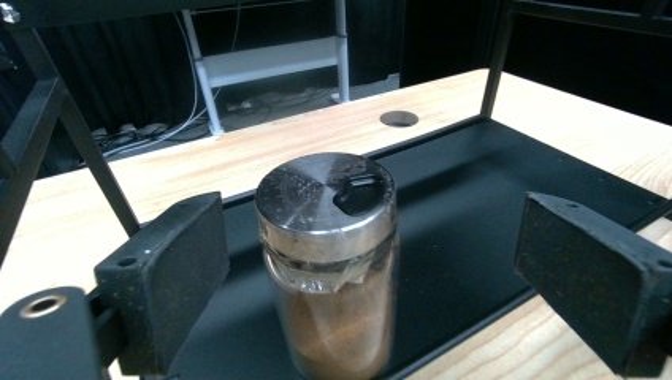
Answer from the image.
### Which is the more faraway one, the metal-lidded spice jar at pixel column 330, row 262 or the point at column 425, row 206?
It would be the point at column 425, row 206.

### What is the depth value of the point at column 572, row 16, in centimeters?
Around 27.2 cm.

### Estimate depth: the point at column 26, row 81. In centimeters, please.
108.8 cm from the camera.

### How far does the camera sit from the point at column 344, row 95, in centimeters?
About 192.7 cm.

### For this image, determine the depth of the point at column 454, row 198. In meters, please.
The depth is 0.272 m.

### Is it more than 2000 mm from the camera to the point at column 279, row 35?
No

